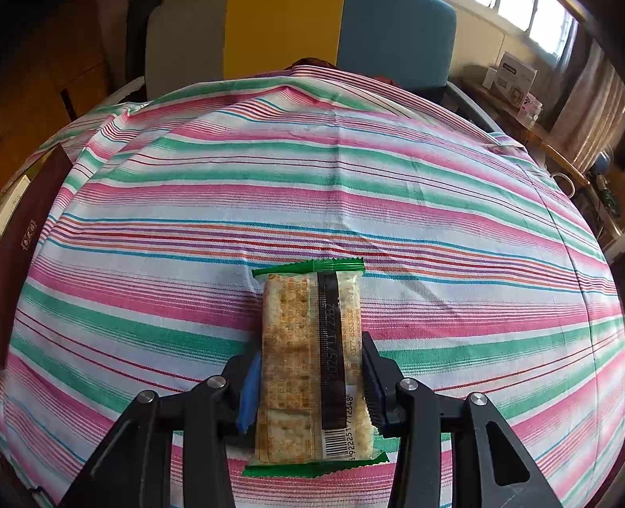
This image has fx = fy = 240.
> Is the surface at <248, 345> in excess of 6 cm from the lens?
Yes.
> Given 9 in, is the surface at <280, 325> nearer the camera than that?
Yes.
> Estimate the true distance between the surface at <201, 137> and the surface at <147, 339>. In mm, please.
200 mm.
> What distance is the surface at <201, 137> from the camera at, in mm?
213 mm.
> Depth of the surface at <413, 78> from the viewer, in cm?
59.3 cm.
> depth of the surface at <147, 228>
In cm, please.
15.1 cm.
